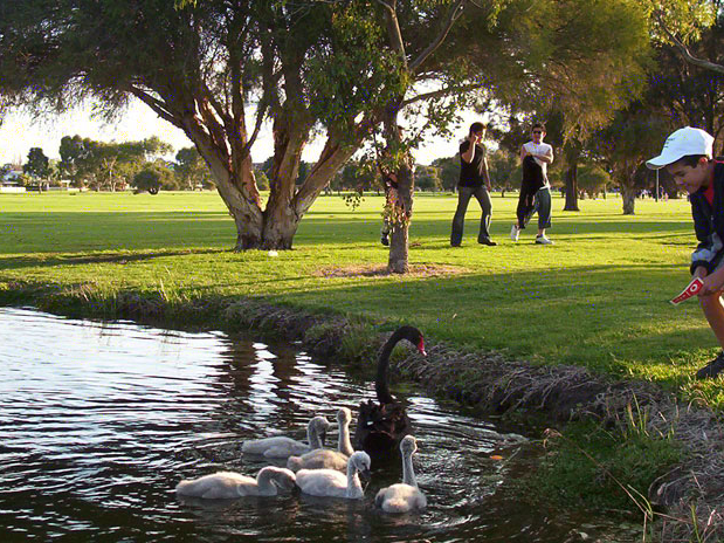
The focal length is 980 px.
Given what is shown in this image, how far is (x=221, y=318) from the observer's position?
15.9 metres

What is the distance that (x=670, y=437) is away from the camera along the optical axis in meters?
7.77

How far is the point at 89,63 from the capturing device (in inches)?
863

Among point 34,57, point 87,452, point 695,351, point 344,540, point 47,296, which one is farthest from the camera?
point 34,57

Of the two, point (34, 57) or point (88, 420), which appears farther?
point (34, 57)

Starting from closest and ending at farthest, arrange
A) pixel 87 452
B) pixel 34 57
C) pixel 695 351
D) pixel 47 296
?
1. pixel 87 452
2. pixel 695 351
3. pixel 47 296
4. pixel 34 57

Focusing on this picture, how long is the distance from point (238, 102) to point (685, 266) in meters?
11.4

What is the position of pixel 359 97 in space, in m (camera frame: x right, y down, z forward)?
(-0.04, -3.16, 17.81)

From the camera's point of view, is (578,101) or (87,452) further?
(578,101)

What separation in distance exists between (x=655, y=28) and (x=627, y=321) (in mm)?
12330

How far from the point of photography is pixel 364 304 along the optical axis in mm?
15314

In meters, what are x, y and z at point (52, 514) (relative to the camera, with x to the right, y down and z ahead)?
(-2.20, 1.72, 6.87)

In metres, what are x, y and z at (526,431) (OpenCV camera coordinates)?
(1.58, 1.53, 9.46)

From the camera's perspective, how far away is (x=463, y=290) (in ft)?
55.4

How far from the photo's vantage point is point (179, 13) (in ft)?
70.0

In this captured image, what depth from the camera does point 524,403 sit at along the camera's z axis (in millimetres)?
10108

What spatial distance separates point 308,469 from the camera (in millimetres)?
7888

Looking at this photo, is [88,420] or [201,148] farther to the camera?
[201,148]

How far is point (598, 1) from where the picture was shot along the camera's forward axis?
22.5m

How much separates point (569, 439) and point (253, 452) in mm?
2706

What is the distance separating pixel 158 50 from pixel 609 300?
480 inches

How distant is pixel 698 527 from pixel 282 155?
799 inches

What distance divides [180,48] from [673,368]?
15070mm
